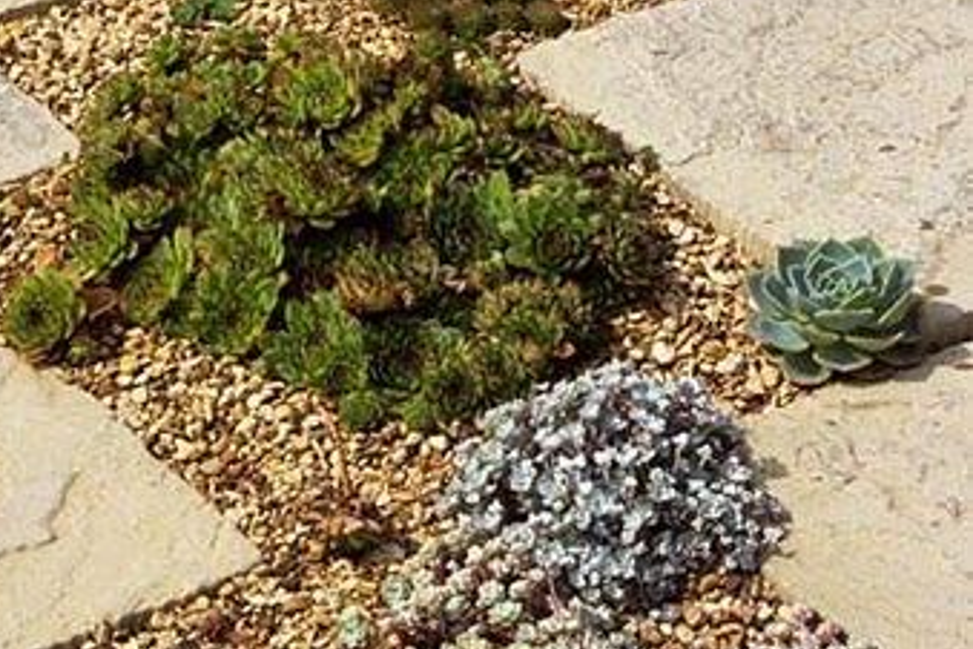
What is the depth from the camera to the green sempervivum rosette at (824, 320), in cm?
440.2
